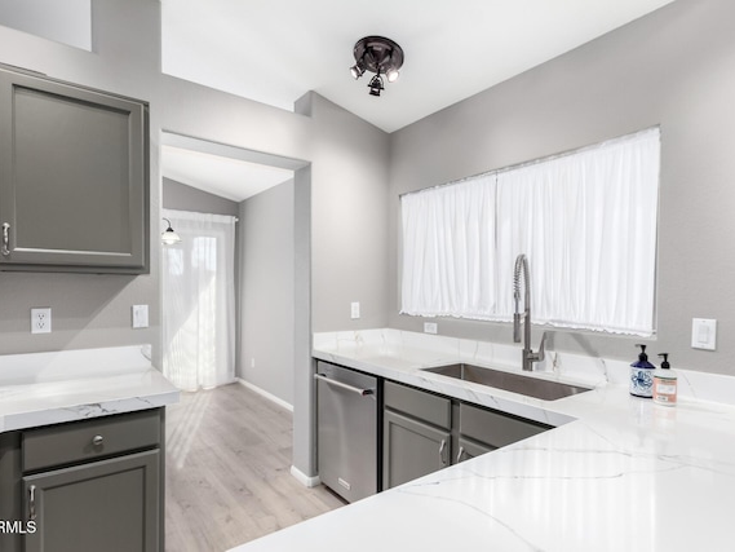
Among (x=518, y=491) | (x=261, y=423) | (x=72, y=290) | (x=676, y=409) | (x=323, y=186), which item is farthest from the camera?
(x=261, y=423)

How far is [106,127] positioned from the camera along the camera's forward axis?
70.5 inches

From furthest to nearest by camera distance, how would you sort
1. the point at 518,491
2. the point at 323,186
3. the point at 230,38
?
the point at 323,186
the point at 230,38
the point at 518,491

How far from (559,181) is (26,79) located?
2.45 meters

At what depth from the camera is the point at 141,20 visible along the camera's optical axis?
209 centimetres

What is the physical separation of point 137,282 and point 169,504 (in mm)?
1433

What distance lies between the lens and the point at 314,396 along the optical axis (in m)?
2.80

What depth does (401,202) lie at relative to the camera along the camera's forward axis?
309 centimetres

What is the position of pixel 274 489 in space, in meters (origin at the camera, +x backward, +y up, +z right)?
(-2.71, -1.43, -0.62)

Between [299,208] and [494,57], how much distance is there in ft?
5.01

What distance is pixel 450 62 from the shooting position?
2.30 meters

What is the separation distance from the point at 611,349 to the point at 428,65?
1787 mm

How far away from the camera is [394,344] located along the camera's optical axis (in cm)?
308

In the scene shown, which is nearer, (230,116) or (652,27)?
(652,27)

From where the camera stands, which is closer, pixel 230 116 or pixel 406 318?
pixel 230 116

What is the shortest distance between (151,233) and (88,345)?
0.62 metres

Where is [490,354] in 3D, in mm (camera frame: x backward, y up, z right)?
(-2421, -464, 721)

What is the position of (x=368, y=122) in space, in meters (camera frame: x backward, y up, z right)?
(-3.06, 1.15, 0.01)

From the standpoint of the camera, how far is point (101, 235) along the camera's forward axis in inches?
70.0

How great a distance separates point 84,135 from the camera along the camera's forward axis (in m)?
1.74

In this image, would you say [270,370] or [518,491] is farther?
[270,370]

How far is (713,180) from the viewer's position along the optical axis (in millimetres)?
1613

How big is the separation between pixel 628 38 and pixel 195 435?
4.08 meters
